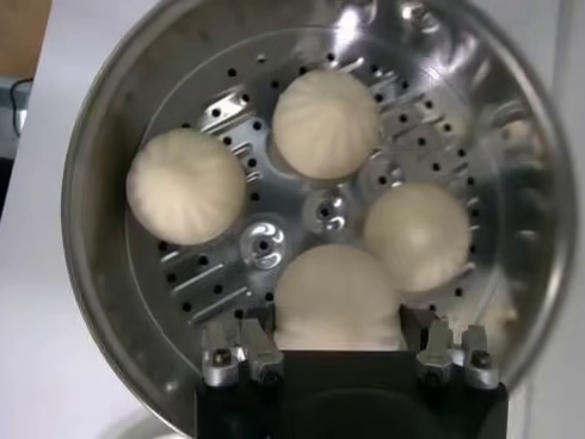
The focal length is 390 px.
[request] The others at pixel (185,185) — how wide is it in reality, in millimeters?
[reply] 71
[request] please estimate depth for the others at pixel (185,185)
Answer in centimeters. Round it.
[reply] 24
